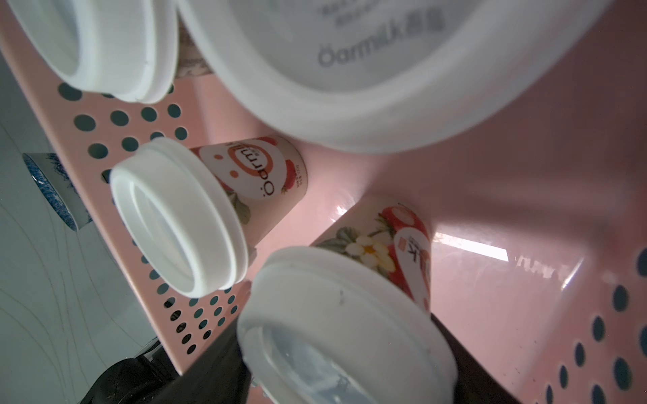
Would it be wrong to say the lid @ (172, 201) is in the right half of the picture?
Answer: yes
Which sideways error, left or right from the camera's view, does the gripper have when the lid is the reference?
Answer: right
